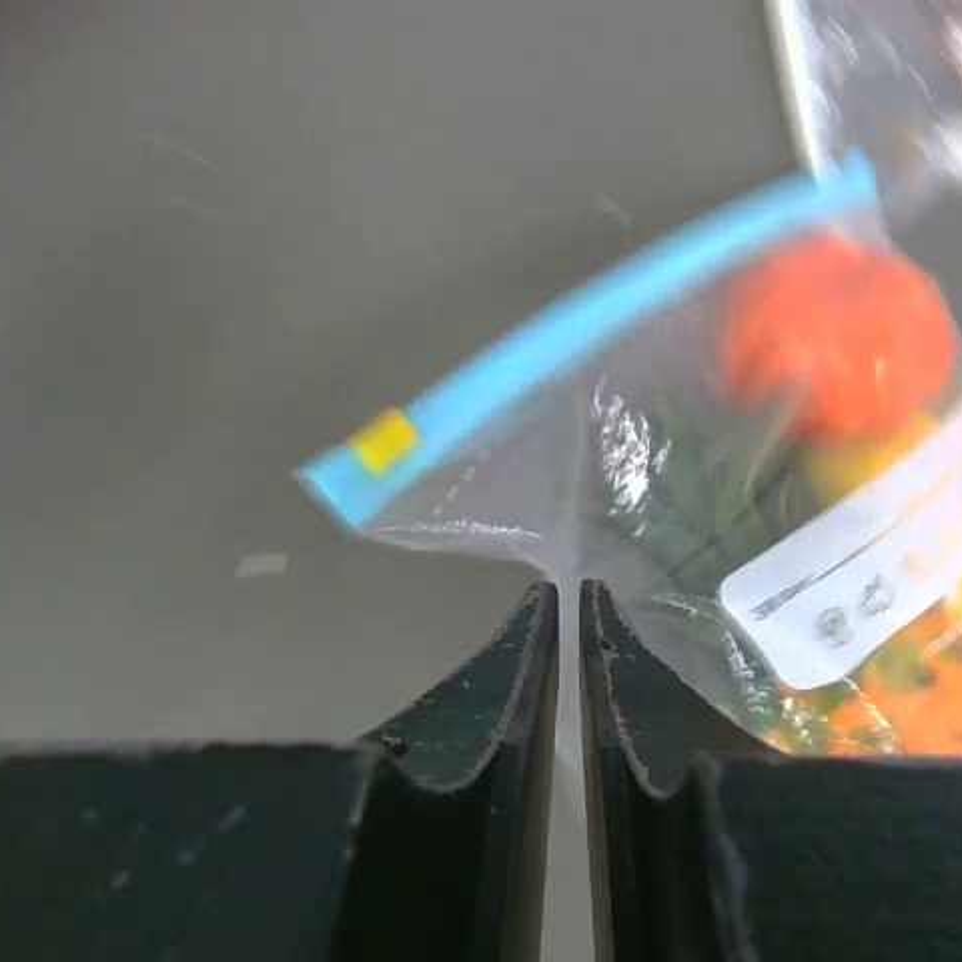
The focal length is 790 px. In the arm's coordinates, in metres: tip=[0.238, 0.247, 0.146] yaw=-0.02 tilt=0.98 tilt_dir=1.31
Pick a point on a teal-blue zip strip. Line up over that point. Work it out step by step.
Teal-blue zip strip: pixel (576, 325)
Spot straight below the gripper: (436, 565)
Offset right in the image ~ 0.024 m
Offset up in the image ~ 0.069 m
Image right, in the arm's axes = (cos(yaw), sin(yaw)) = (cos(-0.02), sin(-0.02)) = (1.000, -0.020)
Image up, in the arm's axes = (-sin(yaw), cos(yaw)) = (0.020, 1.000)
Move = offset right * image right + offset up * image up = 0.024 * (1.000, -0.020) + 0.069 * (0.020, 1.000) = (0.025, 0.069) m
Goal = tip + move = (0.238, 0.247) + (0.025, 0.069) = (0.263, 0.316) m
Distance to move = sqrt(0.025**2 + 0.069**2) = 0.073 m
Lined up to begin with (within 0.02 m)? 0.073 >= 0.02, so no
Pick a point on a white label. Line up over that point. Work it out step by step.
White label: pixel (864, 570)
Spot straight below the gripper: (436, 565)
Offset right in the image ~ 0.105 m
Offset up in the image ~ 0.002 m
Image right, in the arm's axes = (cos(yaw), sin(yaw)) = (cos(-0.02), sin(-0.02)) = (1.000, -0.020)
Image up, in the arm's axes = (-sin(yaw), cos(yaw)) = (0.020, 1.000)
Move = offset right * image right + offset up * image up = 0.105 * (1.000, -0.020) + 0.002 * (0.020, 1.000) = (0.105, 0.000) m
Goal = tip + move = (0.238, 0.247) + (0.105, 0.000) = (0.343, 0.247) m
Distance to move = sqrt(0.105**2 + 0.000**2) = 0.105 m
Lined up to begin with (within 0.02 m)? 0.105 >= 0.02, so no
